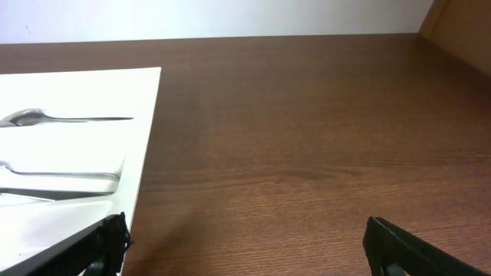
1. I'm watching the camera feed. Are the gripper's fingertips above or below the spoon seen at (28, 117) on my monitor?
below
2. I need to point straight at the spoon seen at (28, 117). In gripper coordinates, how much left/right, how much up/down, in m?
left: 0.301 metres / down: 0.047 metres
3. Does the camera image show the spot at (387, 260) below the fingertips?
yes
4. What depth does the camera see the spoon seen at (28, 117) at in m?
0.343 metres
